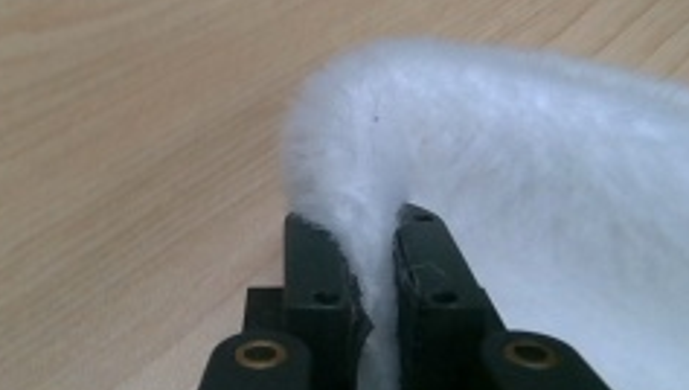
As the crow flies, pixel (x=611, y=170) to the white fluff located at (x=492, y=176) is 28mm.
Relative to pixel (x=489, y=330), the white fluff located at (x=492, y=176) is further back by 81mm.
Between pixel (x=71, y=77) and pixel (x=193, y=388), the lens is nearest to pixel (x=193, y=388).
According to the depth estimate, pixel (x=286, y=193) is 164mm from the camera.
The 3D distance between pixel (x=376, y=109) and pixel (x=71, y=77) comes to 86mm.
